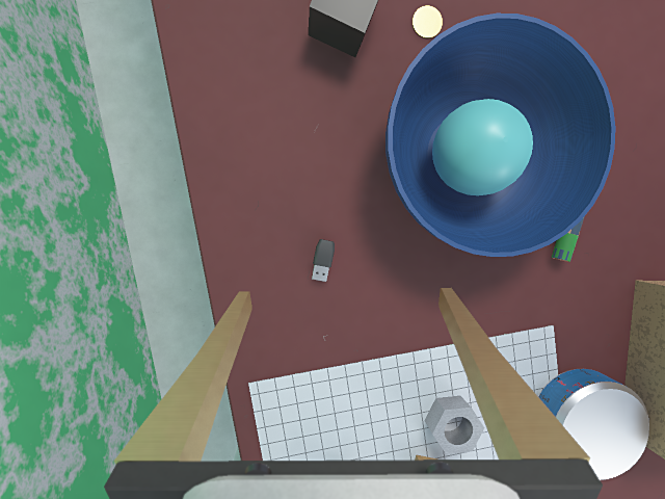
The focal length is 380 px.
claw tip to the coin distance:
261 millimetres
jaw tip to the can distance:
291 millimetres
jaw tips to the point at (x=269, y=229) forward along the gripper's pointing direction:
158 millimetres
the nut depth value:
320 millimetres
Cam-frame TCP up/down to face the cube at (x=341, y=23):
up
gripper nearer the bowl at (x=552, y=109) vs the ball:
the ball
